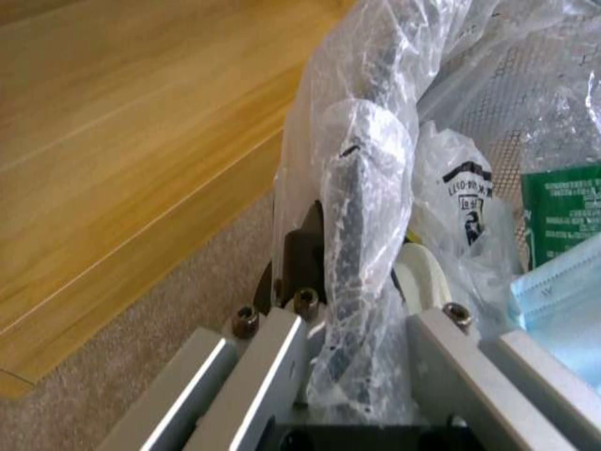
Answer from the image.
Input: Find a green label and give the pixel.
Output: x=560, y=207
